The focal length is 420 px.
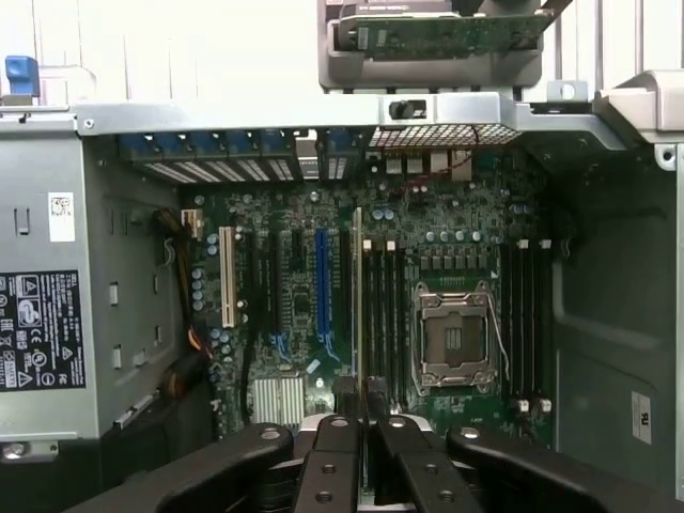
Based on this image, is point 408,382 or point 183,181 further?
point 408,382

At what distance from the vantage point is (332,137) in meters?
0.256

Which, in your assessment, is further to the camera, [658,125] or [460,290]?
[460,290]

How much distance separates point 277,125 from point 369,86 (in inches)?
7.79

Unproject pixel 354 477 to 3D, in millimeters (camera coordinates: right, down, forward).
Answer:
(3, 41, 80)

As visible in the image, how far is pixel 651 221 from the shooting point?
261 mm

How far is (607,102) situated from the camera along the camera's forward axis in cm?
23.1

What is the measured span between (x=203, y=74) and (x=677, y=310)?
400 millimetres

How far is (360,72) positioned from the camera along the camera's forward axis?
0.375 meters

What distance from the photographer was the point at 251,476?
0.092m

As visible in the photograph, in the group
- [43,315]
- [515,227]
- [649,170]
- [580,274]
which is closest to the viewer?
[43,315]

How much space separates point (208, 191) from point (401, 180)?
0.554 feet

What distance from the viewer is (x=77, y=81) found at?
0.249 m

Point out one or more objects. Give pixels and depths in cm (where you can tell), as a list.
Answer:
- empty processor socket (452, 337): 37.6 cm
- ram (357, 299)

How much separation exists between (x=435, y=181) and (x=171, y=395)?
275mm

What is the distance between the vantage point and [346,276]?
371 millimetres

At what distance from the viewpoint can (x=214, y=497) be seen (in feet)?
0.275

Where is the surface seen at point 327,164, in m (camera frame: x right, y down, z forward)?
(-0.009, -0.069, 0.299)
